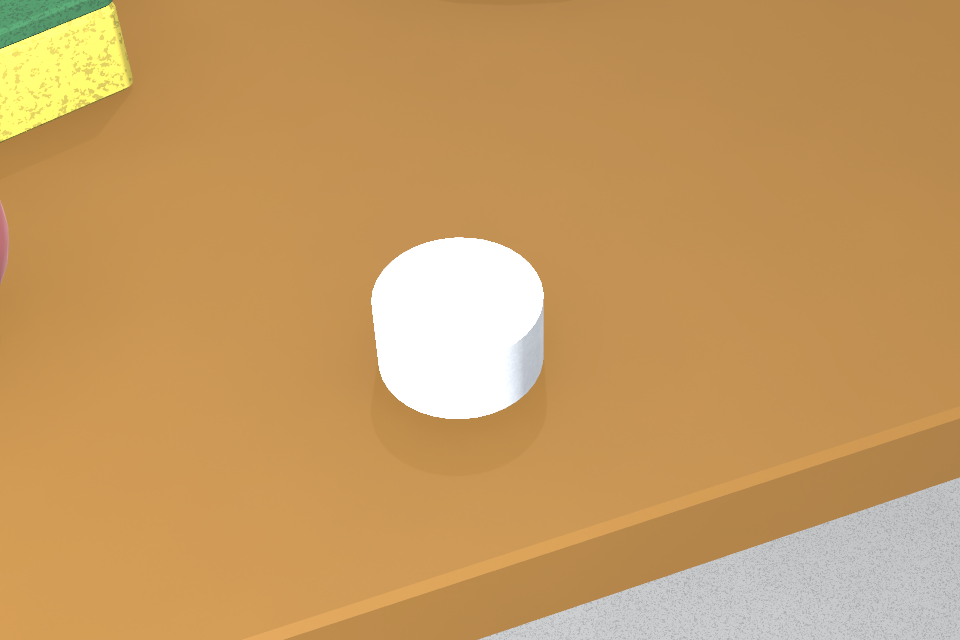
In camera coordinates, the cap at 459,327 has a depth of 36.5 cm.
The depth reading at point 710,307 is 39.7 cm.
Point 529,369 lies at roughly 37.3 cm from the camera.
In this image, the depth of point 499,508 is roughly 35.5 cm.
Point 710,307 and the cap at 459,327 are 7.2 cm apart.
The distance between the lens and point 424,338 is 36.3 cm.
